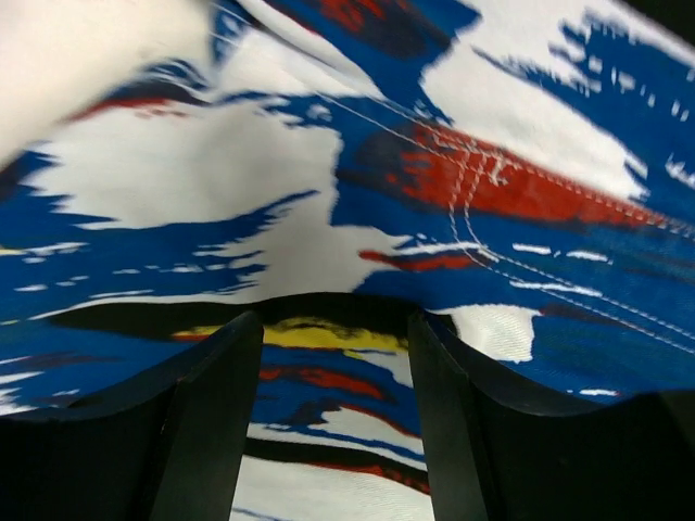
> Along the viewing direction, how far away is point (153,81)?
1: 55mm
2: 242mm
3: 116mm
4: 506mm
3
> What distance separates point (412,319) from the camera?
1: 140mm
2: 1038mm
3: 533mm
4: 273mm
1
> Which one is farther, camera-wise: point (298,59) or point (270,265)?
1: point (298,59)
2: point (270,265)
2
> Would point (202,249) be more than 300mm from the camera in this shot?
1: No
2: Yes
1
